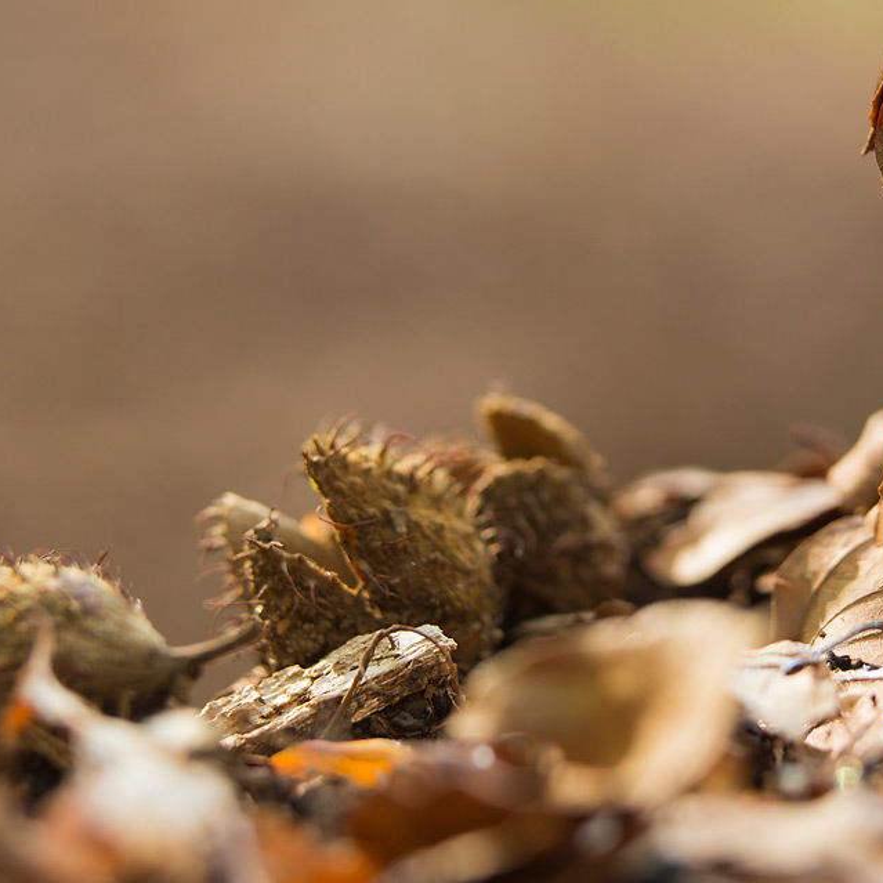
[request] Give me the depth of the dry husk with spines located at column 408, row 539.
[reply] 11.3 centimeters
